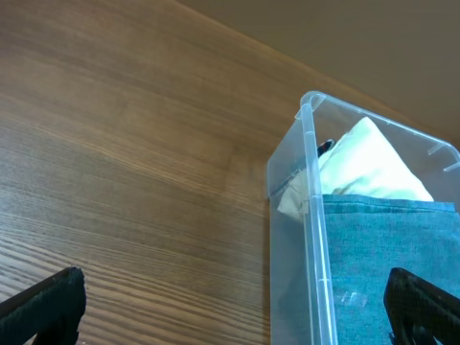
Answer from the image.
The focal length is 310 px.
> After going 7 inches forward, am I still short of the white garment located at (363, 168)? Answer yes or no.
yes
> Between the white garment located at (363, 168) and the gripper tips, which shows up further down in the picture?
the gripper tips
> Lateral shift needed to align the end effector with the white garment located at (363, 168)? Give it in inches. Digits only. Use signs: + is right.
5.6
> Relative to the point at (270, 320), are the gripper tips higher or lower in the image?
higher
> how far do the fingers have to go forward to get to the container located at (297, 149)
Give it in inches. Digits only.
10.5
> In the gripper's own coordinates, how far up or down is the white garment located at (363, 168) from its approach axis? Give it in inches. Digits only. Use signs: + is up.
-3.1
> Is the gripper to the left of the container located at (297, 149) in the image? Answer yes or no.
yes
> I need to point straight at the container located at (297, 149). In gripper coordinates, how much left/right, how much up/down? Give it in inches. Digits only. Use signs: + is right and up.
2.7, -2.4
